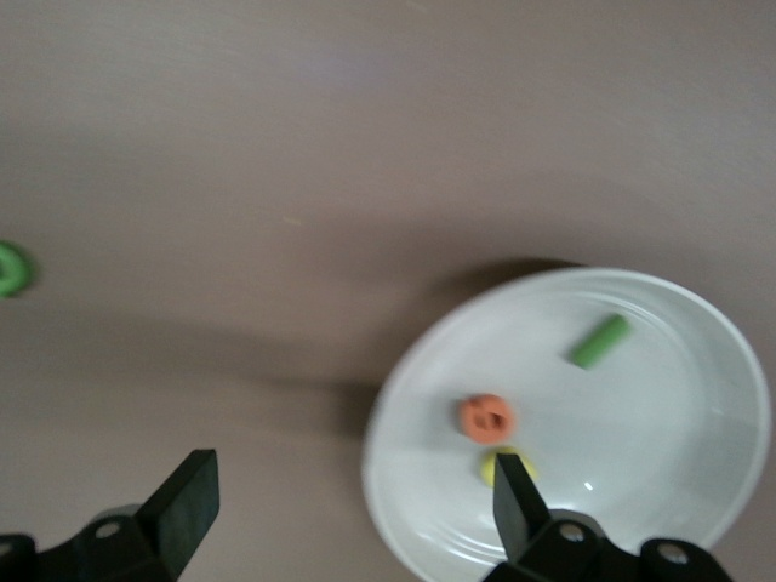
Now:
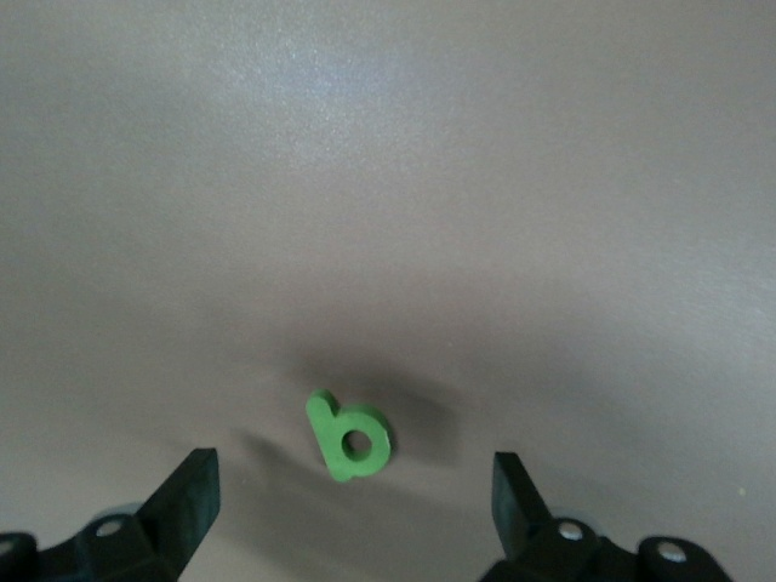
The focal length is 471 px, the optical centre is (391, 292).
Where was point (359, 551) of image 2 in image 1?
[50, 353]
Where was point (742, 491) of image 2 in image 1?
[291, 221]
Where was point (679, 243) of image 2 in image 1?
[151, 38]
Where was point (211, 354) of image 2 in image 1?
out of view
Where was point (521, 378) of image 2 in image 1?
[92, 184]
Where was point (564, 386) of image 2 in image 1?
[125, 180]
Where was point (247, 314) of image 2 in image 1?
out of view
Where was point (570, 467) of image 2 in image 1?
[161, 242]
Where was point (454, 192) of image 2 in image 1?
out of view
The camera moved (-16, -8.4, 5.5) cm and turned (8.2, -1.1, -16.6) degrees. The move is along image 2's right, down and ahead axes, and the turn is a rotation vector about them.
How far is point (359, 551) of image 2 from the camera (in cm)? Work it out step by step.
In image 1: (50, 353)
Lens distortion: small
Without the rotation = (50, 353) rotated by (-8.2, 1.1, 16.6) degrees = (46, 321)
Disparity in x = 46 - 359 = -313 px
Pixels from centre = 46 - 391 = -345 px
Depth = (focal length · move right - pixels from centre · move ahead) / disparity = (471 · (-16) - (-345) · 5.5) / (-313) = (-7536 - (-1897.5)) / (-313) = -5638.5 / (-313) = 18.0 cm
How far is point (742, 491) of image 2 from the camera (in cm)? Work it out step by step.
In image 1: (291, 221)
Lens distortion: small
Without the rotation = (291, 221) rotated by (-8.2, 1.1, 16.6) degrees = (316, 264)
Disparity in x = 316 - 742 = -426 px
Pixels from centre = 316 - 391 = -75 px
Depth = (focal length · move right - pixels from centre · move ahead) / disparity = (471 · (-16) - (-75) · 5.5) / (-426) = (-7536 - (-412.5)) / (-426) = -7123.5 / (-426) = 16.7 cm
